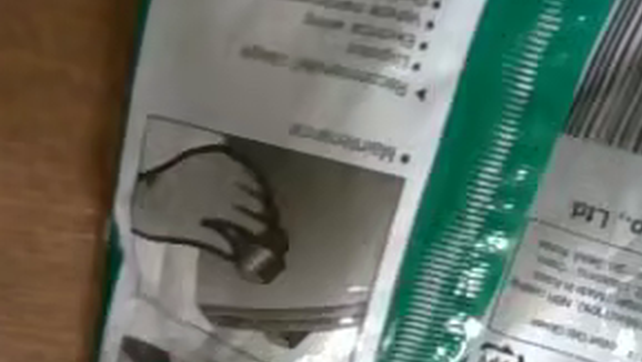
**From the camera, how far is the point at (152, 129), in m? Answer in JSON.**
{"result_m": 0.140}

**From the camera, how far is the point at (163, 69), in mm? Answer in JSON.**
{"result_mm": 141}

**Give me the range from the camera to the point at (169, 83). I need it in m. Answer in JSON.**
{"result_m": 0.140}

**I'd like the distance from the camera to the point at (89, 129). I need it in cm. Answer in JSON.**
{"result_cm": 15.1}

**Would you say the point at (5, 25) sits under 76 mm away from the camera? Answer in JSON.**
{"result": false}

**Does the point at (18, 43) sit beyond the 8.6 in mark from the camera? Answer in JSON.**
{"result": false}

